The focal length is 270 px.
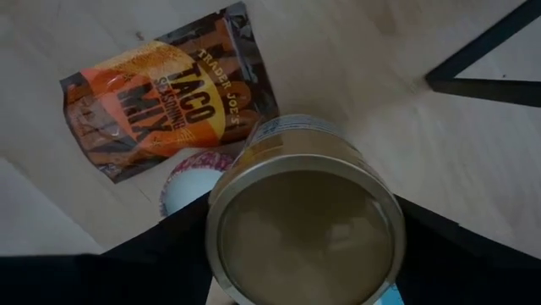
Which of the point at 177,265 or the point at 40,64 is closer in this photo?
the point at 177,265

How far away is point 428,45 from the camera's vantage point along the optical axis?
0.158 m

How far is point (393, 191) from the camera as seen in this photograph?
18.6 centimetres

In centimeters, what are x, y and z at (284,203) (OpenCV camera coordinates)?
(0.3, 1.4, 7.6)

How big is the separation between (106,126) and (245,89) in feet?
0.295

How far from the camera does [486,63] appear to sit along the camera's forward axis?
0.157 meters

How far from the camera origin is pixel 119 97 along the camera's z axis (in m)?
0.167

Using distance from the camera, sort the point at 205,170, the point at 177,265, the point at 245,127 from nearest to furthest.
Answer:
1. the point at 177,265
2. the point at 205,170
3. the point at 245,127

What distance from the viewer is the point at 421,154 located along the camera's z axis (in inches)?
6.99

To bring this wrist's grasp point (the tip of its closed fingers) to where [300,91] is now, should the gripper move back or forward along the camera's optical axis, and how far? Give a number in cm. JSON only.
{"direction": "forward", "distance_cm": 6.3}

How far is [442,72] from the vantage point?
0.523 ft

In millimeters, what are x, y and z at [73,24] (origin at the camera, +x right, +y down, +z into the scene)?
(-125, -80, 170)

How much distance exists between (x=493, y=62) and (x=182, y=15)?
0.603 feet

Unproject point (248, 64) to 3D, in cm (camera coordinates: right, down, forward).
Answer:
(-1.5, -5.4, 16.8)

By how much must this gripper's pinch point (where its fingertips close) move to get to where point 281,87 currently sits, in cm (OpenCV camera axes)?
(-0.6, -6.0, 6.3)

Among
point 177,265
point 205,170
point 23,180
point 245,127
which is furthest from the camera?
point 23,180

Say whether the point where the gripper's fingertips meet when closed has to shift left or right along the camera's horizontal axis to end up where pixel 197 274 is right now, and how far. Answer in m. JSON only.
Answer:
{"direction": "left", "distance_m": 0.031}

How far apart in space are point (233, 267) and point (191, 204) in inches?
0.93

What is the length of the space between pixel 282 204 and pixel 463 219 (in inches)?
6.89

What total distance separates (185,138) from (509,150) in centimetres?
20.5

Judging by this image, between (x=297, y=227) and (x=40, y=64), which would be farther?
(x=40, y=64)

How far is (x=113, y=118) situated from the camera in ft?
0.553

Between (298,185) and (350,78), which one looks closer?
(298,185)

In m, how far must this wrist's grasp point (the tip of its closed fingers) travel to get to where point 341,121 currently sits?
0.084

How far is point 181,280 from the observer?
0.215ft

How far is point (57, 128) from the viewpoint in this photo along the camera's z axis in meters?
0.193

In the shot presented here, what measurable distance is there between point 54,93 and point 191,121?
0.330 feet
